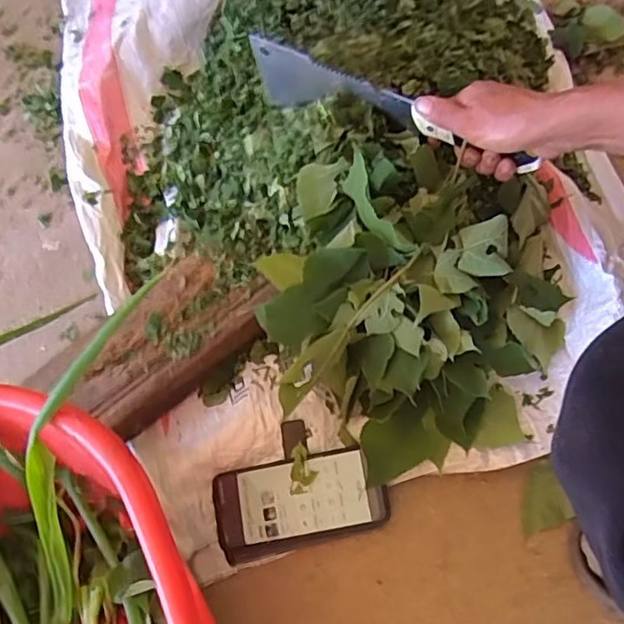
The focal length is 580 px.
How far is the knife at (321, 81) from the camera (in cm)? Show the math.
Opposite edges: (249, 43), (538, 168)
Real size across the view ≈ 30.4 cm
Size in pixels = √((538 − 249)² + (168 − 43)²) = 315 px
Depth = focal length × real size / size in pixels = 580 × 30.4 / 315 = 56.0 cm
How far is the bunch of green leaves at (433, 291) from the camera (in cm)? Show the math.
Opposite edges: (392, 140), (392, 483)
Real size across the view ≈ 33.0 cm
Size in pixels = 483 − 140 = 343 px
Depth = focal length × real size / size in pixels = 580 × 33.0 / 343 = 55.8 cm
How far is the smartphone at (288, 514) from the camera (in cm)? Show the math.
Opposite edges: (217, 534), (385, 488)
Real size across the view ≈ 17.0 cm
Size in pixels = √((385 − 217)² + (534 − 488)²) = 174 px
Depth = focal length × real size / size in pixels = 580 × 17.0 / 174 = 56.7 cm
